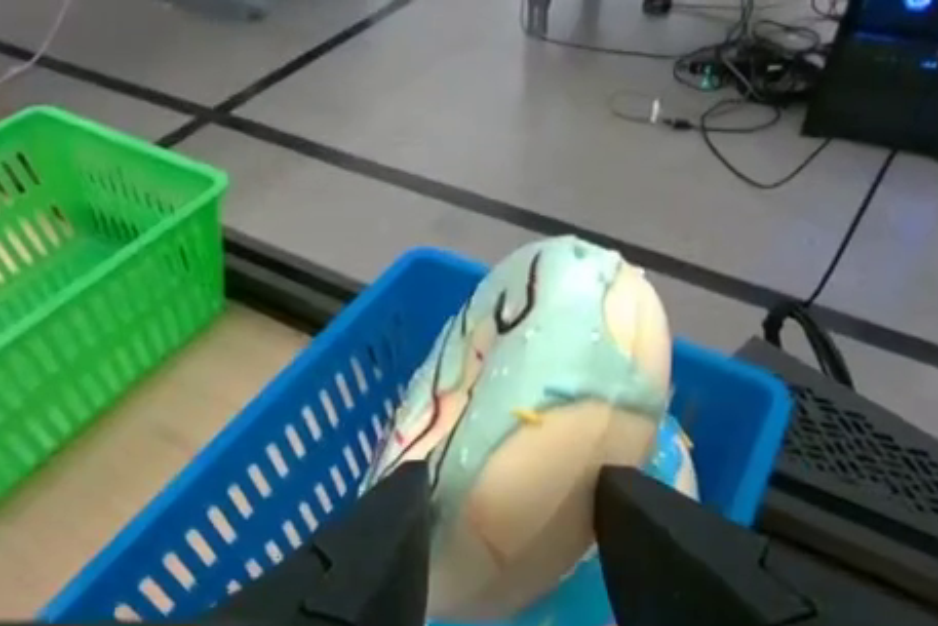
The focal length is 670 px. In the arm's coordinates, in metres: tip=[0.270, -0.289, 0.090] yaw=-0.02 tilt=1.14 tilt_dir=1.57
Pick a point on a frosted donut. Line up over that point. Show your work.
Frosted donut: at (542, 421)
Spot straight below the gripper: (510, 487)
Error right in the picture ≈ 0.004 m
Error up in the picture ≈ 0.000 m
Picture right, in the arm's axes = (cos(yaw), sin(yaw)) = (cos(-0.02), sin(-0.02)) = (1.000, -0.020)
Picture up, in the arm's axes = (-sin(yaw), cos(yaw)) = (0.020, 1.000)
Move = error right * picture right + error up * picture up = 0.004 * (1.000, -0.020) + 0.000 * (0.020, 1.000) = (0.004, 0.000) m
New position = tip + move = (0.270, -0.289) + (0.004, 0.000) = (0.274, -0.289) m
Distance to move = sqrt(0.004^2 + 0.000^2) = 0.004 m
Lined up before the move (within 0.02 m)? 0.004 < 0.02, so yes
